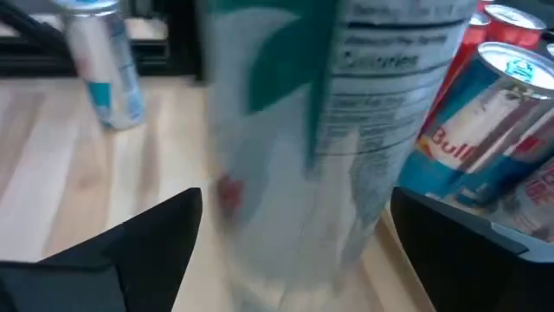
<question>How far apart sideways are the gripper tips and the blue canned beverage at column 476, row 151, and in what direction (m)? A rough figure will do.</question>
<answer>0.12 metres to the right</answer>
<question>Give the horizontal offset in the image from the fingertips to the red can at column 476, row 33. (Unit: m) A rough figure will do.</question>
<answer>0.17 metres to the right</answer>
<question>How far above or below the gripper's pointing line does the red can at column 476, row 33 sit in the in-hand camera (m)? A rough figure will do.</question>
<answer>0.07 metres up</answer>
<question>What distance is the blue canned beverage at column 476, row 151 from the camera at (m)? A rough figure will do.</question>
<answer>0.19 metres</answer>
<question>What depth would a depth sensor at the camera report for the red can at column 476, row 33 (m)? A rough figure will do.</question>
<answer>0.25 metres</answer>
